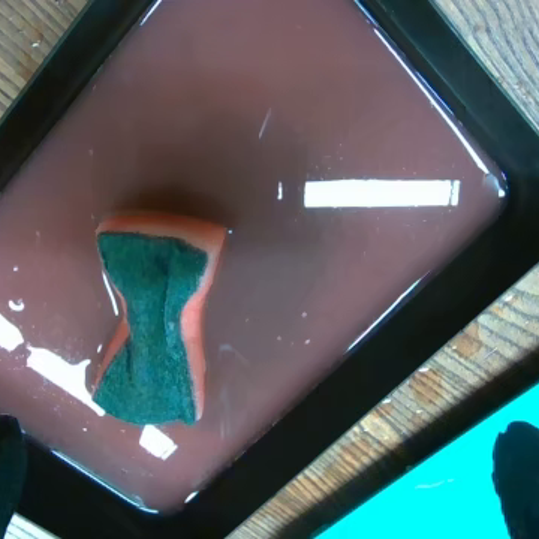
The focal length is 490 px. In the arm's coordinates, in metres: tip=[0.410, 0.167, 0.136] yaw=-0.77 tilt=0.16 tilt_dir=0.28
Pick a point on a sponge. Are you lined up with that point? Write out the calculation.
Sponge: pixel (160, 247)
Going straight down, the gripper lands at: (235, 252)
Offset right in the image ≈ -0.031 m
Offset up in the image ≈ 0.010 m
Image right, in the arm's axes = (cos(yaw), sin(yaw)) = (cos(-0.77), sin(-0.77)) = (0.718, -0.696)
Image up, in the arm's axes = (-sin(yaw), cos(yaw)) = (0.696, 0.718)
Move = offset right × image right + offset up × image up = -0.031 × (0.718, -0.696) + 0.010 × (0.696, 0.718) = (-0.015, 0.029) m
Target = tip + move = (0.410, 0.167) + (-0.015, 0.029) = (0.395, 0.196) m
Length of the move = √((-0.015)² + 0.029²) = 0.033 m
Lined up (within 0.02 m)? 0.033 ≥ 0.02, so no
